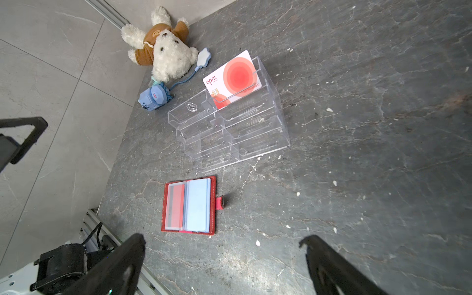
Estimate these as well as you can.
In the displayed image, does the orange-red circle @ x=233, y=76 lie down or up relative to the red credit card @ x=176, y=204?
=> Up.
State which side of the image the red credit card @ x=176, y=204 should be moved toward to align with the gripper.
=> Right.
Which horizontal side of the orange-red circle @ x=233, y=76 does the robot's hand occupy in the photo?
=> Left.
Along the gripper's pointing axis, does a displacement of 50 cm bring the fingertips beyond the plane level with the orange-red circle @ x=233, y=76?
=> Yes.
